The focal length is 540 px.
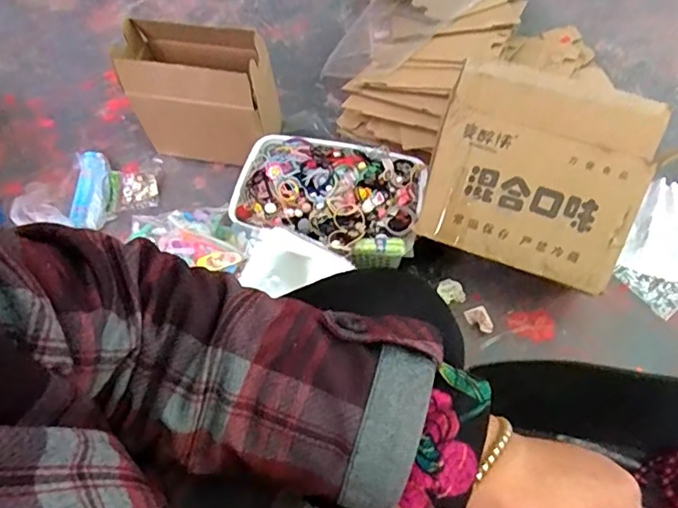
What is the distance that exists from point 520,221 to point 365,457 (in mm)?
556

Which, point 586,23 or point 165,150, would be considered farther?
point 586,23

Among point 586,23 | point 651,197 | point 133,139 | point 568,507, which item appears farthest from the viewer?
point 586,23

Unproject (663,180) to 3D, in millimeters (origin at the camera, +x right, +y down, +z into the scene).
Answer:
(566, -128, 941)

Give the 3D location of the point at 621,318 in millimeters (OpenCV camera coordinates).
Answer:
(434, 100, 829)

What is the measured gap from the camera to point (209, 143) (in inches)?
37.68

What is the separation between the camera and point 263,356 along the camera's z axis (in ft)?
0.922

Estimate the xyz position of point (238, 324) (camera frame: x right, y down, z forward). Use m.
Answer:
(-0.053, 0.037, 0.283)

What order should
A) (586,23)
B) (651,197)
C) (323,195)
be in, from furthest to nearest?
(586,23) → (651,197) → (323,195)

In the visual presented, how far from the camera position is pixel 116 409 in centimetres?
27.8

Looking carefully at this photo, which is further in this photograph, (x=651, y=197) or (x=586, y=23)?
(x=586, y=23)

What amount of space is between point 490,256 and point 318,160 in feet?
0.997

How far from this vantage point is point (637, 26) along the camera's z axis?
1165 mm

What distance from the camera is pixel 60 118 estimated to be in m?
1.121

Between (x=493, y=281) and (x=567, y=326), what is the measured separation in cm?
13.0

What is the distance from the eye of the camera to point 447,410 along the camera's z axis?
0.265 meters

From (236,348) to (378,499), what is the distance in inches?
4.05

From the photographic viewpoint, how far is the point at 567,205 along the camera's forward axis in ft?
2.390

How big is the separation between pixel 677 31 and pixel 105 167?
48.08 inches

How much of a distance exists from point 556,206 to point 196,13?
90.7cm

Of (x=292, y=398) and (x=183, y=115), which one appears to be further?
(x=183, y=115)

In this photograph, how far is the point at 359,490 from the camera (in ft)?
0.879

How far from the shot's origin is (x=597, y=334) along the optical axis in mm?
820
